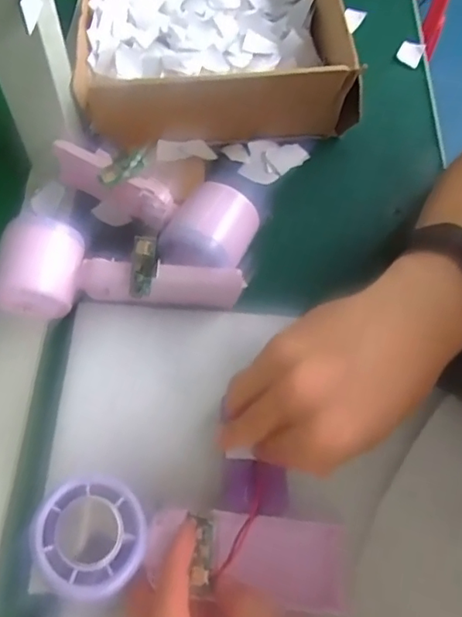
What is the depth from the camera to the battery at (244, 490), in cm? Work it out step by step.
Edges: (219, 498), (288, 497)
True span across the line of sight ≈ 4.0 cm
Span in pixels = √((288 - 219)² + (498 - 497)²) = 69 px
Focal length ≈ 540 px
Distance = focal length · true span / span in pixels = 540 · 4.0 / 69 = 31.3 cm
